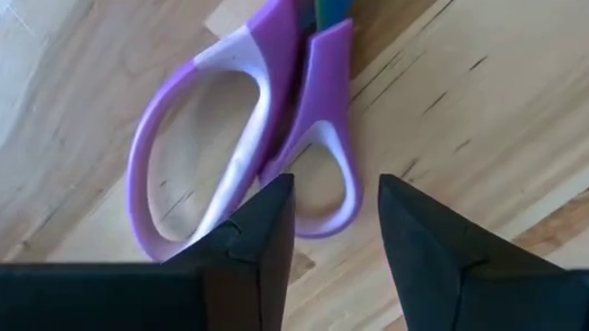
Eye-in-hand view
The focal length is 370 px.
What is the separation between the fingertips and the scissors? 5.2 centimetres
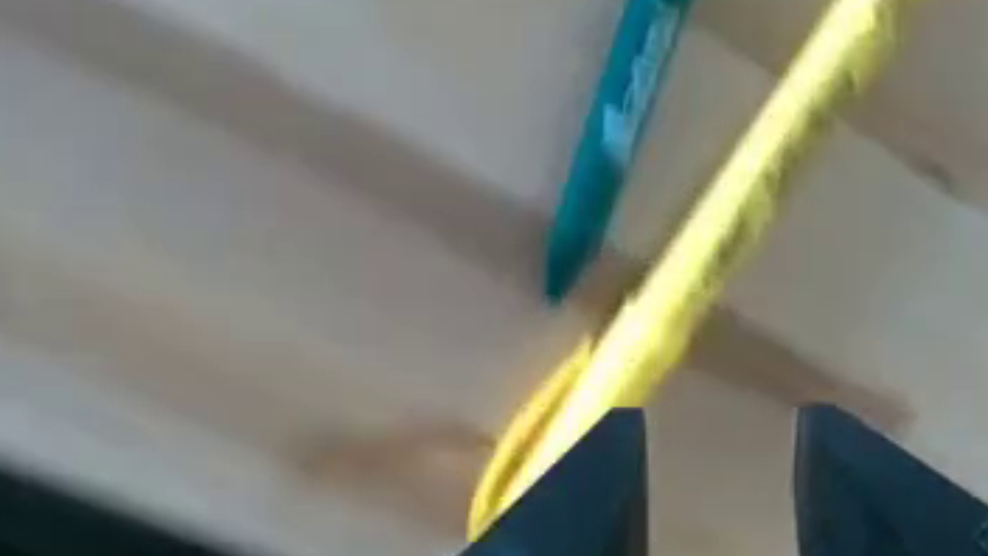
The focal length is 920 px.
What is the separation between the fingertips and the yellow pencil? 5.1 centimetres
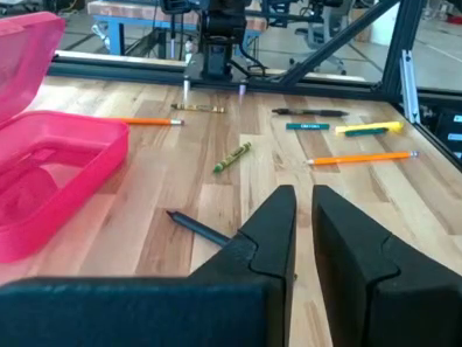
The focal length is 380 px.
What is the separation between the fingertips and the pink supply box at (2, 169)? 42.7 centimetres
